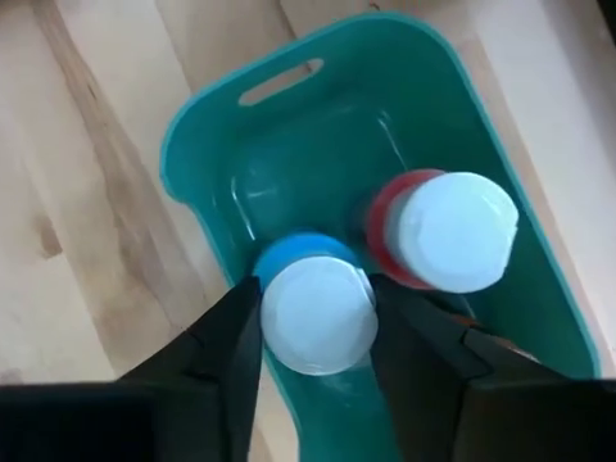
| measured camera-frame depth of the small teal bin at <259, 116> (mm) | 171 |
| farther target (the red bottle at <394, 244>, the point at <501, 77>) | point at <501, 77> |
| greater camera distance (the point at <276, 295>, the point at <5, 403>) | point at <276, 295> |
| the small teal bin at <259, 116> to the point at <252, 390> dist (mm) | 117 |
